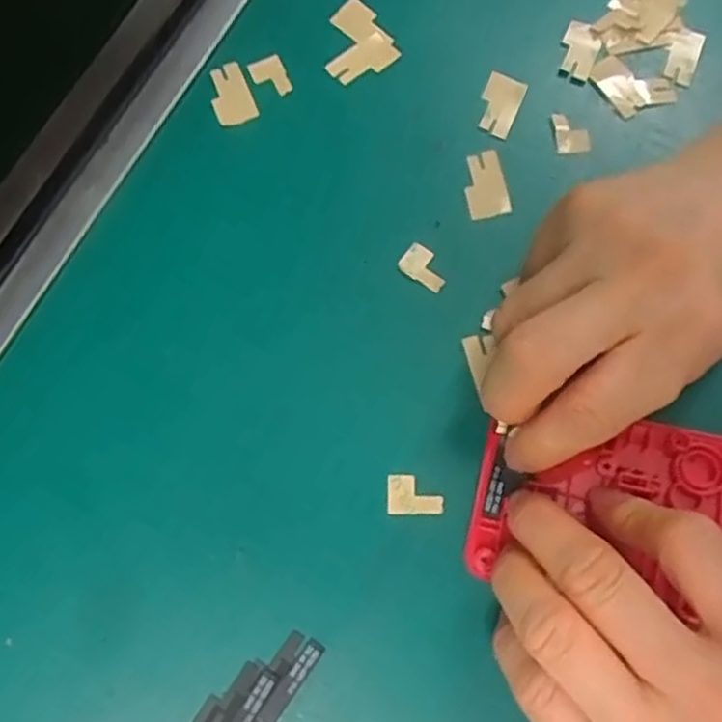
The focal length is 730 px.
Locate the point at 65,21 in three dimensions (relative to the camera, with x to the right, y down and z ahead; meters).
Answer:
(-0.177, -0.203, 0.435)

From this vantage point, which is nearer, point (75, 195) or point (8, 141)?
point (75, 195)

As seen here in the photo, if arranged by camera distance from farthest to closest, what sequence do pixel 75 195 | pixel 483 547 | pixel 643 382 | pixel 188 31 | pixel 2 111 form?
pixel 2 111 → pixel 188 31 → pixel 75 195 → pixel 483 547 → pixel 643 382

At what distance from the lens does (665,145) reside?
28.5 centimetres

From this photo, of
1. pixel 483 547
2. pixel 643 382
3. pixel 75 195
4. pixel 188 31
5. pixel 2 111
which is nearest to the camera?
pixel 643 382

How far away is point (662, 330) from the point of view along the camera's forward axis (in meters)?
0.195

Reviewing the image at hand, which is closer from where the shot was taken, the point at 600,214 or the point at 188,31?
the point at 600,214

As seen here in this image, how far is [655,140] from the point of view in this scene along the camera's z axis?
0.940 feet

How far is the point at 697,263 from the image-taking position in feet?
0.639

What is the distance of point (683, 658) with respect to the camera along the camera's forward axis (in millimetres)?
180

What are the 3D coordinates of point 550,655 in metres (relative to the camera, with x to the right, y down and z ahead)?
(0.048, 0.075, 0.185)

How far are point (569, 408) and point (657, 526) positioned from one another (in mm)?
41

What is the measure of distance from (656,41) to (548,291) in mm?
154

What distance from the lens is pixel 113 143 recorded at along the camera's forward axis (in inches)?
11.14

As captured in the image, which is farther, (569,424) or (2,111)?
(2,111)

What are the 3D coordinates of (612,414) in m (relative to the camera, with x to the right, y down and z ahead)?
(0.070, 0.015, 0.203)

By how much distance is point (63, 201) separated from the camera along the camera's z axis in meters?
0.273

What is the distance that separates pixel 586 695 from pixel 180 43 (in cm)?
27.7

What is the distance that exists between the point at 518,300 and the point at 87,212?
6.43 inches

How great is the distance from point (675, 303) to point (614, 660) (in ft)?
0.307

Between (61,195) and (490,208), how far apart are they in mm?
163

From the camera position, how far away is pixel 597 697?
7.08 inches

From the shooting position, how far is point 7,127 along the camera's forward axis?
0.476 meters
